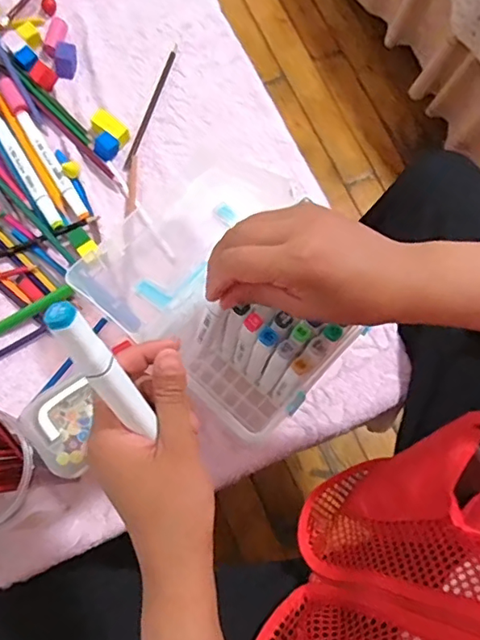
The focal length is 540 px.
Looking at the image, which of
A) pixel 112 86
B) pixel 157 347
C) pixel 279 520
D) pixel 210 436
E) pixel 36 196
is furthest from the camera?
pixel 279 520

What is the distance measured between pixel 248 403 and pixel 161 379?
0.245 meters

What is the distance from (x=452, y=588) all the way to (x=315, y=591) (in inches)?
6.11

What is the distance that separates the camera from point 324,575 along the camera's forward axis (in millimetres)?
443

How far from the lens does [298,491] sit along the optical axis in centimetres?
99.9

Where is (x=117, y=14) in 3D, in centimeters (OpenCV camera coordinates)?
(-15.1, -37.1, 69.3)

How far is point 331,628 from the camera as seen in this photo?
0.383 m

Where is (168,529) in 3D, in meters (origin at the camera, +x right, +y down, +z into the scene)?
(-0.039, 0.113, 0.278)

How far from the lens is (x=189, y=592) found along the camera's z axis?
27.4 cm

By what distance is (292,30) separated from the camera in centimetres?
130.5

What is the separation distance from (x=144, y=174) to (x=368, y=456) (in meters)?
0.682

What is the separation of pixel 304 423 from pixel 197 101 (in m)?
0.402

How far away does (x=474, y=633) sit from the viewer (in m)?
0.278

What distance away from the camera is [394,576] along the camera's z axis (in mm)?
371

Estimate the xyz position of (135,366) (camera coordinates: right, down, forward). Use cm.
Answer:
(-6.1, 2.8, 31.1)

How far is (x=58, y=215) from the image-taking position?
59.7 centimetres

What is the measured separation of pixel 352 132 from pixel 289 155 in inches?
25.65

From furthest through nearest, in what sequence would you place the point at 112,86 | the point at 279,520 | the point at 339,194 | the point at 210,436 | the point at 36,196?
the point at 339,194, the point at 279,520, the point at 112,86, the point at 36,196, the point at 210,436

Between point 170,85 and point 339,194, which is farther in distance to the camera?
point 339,194

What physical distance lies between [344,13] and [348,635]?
131.3cm

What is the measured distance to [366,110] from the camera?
124.0 centimetres

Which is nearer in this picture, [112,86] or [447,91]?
[112,86]

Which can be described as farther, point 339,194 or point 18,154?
point 339,194
